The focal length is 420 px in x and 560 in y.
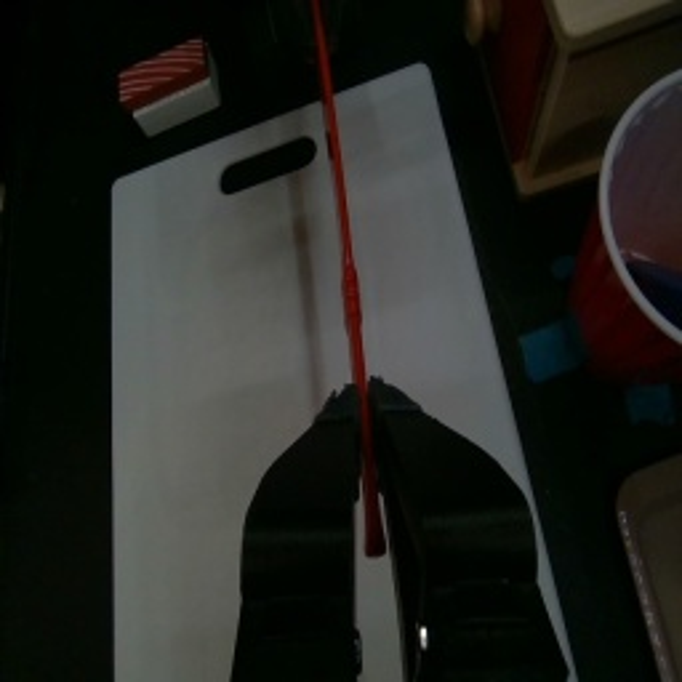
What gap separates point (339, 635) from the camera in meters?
0.067

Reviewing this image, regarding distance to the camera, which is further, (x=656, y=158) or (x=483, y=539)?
(x=656, y=158)

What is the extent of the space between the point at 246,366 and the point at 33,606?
198mm

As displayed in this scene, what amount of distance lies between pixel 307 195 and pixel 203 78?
12.8 cm

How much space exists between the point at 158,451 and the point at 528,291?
0.277 metres

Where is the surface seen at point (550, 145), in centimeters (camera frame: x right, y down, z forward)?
(13.6, -9.6, 27.0)

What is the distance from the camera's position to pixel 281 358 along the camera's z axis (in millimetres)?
303

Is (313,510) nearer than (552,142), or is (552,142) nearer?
(313,510)

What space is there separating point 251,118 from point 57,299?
210 mm

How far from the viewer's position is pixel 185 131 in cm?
39.0

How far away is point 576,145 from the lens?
0.273 metres

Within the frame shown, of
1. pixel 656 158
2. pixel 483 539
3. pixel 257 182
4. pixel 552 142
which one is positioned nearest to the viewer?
pixel 483 539

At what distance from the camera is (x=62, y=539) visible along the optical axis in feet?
1.001

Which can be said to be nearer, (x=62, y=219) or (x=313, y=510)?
(x=313, y=510)

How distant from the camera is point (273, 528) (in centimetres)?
7.2

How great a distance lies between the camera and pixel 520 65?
262 millimetres

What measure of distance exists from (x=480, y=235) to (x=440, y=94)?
4.09 inches

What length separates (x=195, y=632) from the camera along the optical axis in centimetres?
26.6

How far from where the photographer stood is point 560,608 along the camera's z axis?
235mm

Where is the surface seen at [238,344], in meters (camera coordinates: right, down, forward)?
(-0.077, 0.002, 0.314)

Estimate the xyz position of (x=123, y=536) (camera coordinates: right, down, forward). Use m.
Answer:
(-0.154, 0.104, 0.294)

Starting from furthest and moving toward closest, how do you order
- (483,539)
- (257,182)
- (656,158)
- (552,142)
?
(257,182)
(552,142)
(656,158)
(483,539)

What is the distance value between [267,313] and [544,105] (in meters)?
0.211
